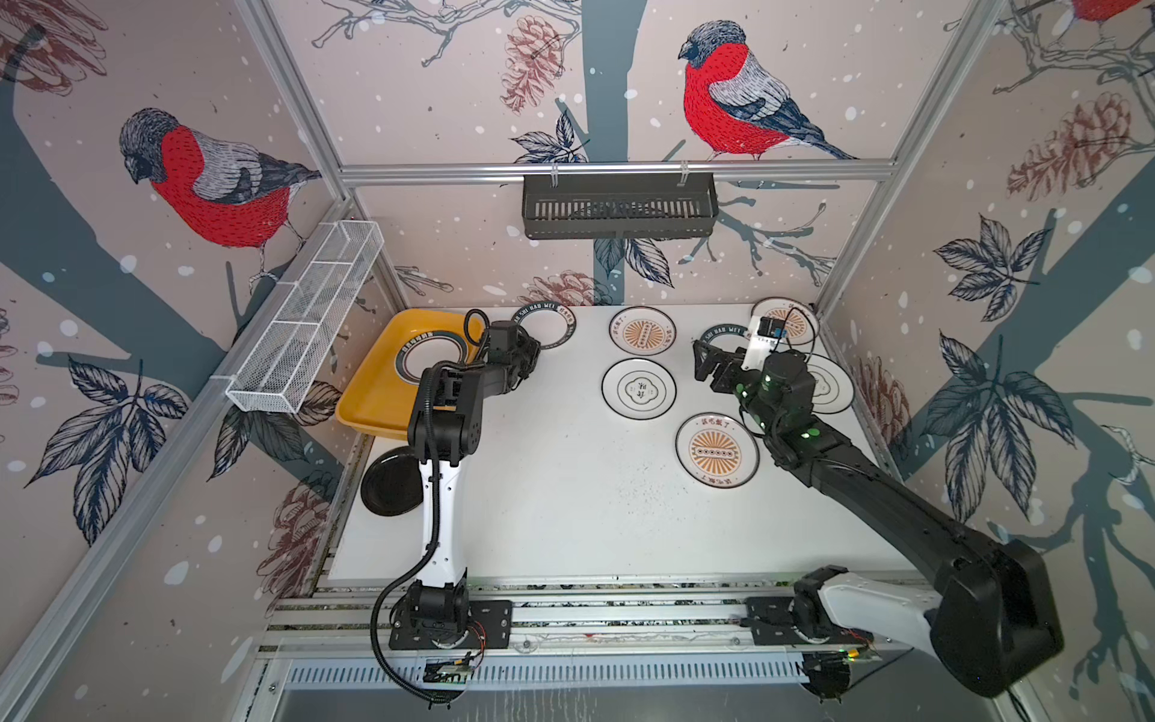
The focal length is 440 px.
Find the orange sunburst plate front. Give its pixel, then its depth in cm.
(717, 449), 95.1 cm
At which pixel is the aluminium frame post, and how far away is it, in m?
(363, 211), 1.012 m
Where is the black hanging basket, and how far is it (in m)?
(589, 210), 1.074 m
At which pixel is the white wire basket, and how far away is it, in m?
(286, 352), 0.735 m
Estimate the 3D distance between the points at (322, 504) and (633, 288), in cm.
89.2
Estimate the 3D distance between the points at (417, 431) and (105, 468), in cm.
34.2
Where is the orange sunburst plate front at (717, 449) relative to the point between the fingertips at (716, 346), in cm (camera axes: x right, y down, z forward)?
4.4, 22.3, 14.4
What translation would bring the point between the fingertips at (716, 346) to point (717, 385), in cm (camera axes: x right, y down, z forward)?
-2.2, 6.5, -8.7
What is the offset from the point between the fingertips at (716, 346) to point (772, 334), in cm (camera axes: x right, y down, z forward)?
5.1, -1.9, -12.6
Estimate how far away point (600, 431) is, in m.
0.992
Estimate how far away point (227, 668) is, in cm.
67.0
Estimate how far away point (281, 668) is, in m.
0.714
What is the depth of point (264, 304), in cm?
74.2
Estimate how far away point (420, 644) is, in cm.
72.4
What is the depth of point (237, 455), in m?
0.697
